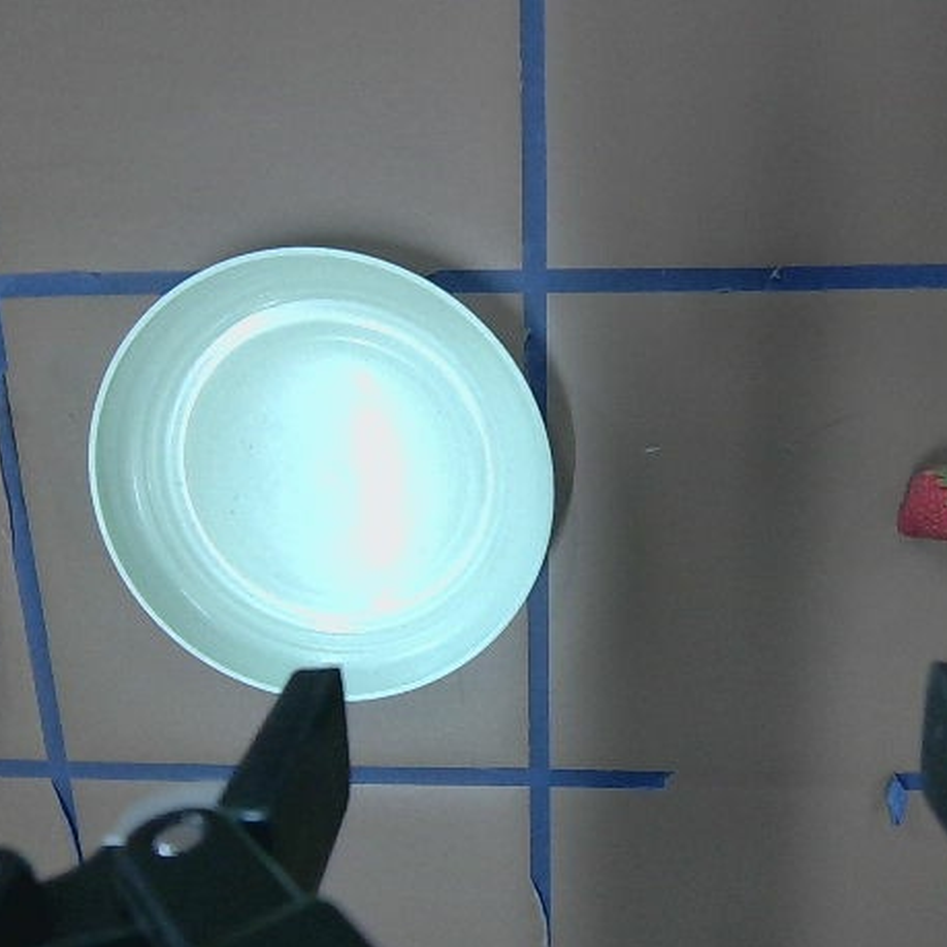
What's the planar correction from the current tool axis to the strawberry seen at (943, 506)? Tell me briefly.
It's 5.4 in right and 1.1 in down.
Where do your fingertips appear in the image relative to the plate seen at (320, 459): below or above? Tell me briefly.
The fingertips appear below the plate seen at (320, 459) in the image.
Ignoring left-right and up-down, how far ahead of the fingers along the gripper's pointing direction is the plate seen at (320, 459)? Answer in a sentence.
The forward distance from the fingertips along the gripper's axis to the plate seen at (320, 459) is 10.3 in.
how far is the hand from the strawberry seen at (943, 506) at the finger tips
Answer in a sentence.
Measured at the fingertips, my distance to the strawberry seen at (943, 506) is 10.7 in.
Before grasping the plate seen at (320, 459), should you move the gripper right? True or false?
False
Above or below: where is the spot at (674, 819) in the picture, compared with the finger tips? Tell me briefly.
In the picture, the spot at (674, 819) is below the finger tips.
